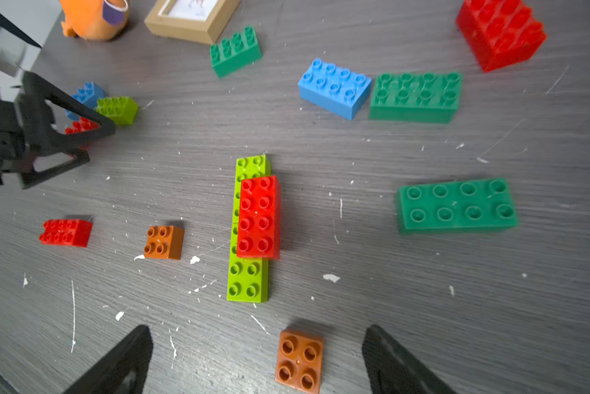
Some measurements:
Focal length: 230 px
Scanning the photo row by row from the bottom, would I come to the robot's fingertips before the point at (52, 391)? no
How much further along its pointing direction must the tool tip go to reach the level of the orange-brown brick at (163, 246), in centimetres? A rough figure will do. 13
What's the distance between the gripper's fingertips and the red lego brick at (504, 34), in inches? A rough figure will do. 11
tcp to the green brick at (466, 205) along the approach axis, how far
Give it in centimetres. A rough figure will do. 8
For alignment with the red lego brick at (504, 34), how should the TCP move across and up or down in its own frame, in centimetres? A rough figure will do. right by 19 / up by 12
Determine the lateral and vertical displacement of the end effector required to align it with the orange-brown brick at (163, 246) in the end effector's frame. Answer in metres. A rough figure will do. left by 0.10 / down by 0.05
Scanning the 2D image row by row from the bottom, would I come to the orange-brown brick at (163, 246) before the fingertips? no
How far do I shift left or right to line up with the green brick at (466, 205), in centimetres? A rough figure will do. right by 14
